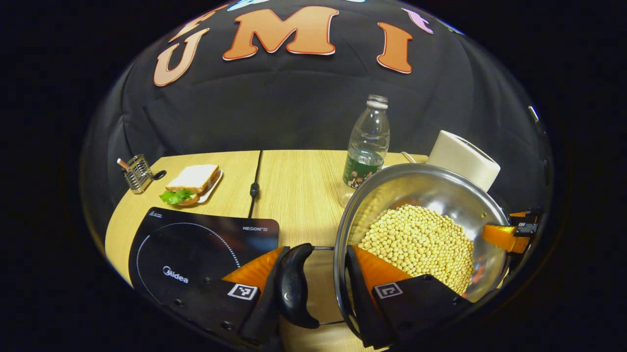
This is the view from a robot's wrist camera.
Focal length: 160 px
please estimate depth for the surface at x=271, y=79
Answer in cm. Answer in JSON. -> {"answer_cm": 33.0}
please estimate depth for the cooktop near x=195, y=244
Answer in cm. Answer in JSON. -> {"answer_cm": 14.5}
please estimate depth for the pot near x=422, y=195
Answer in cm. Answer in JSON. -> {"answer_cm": 22.0}
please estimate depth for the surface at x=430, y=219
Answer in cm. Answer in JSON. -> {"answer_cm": 20.1}
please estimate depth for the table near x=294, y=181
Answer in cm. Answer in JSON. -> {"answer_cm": 36.8}
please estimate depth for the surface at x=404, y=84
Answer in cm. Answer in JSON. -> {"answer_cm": 36.2}
